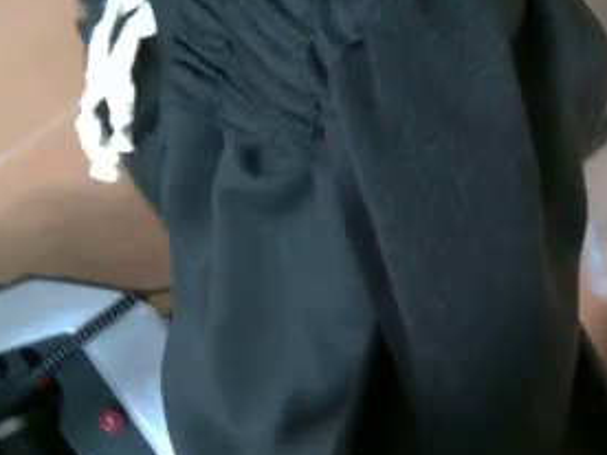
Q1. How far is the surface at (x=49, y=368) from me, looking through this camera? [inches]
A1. 39.1 in

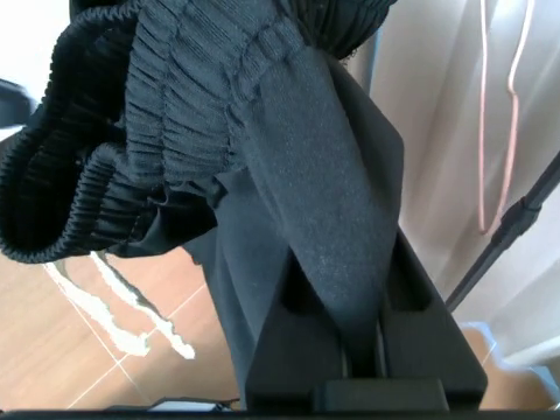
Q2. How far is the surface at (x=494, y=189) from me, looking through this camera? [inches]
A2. 28.6 in

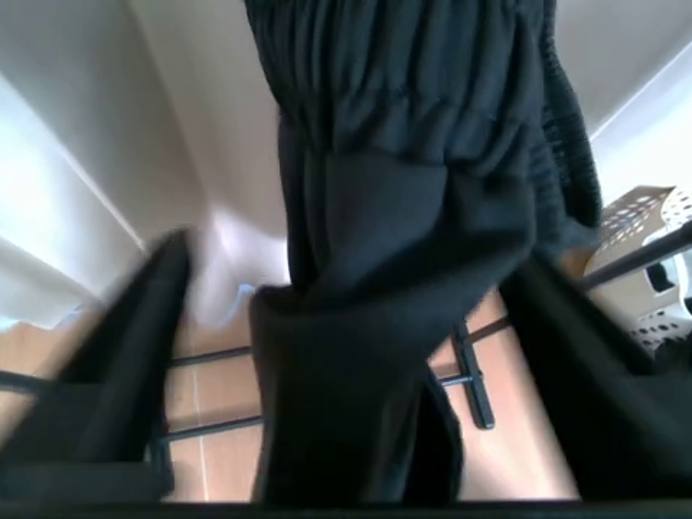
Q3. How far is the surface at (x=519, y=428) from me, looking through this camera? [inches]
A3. 45.4 in

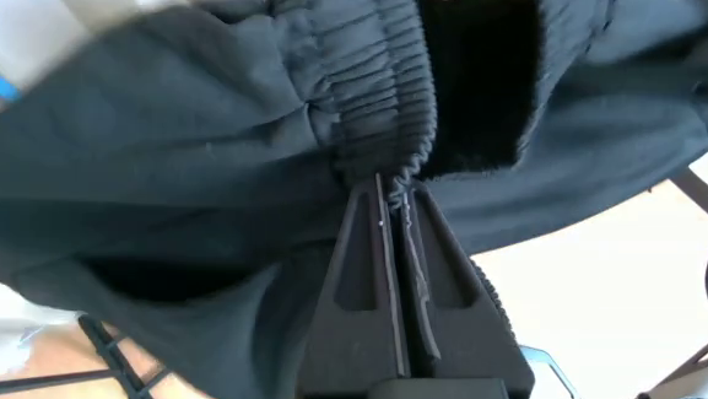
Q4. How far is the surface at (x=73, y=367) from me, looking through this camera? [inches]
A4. 45.2 in

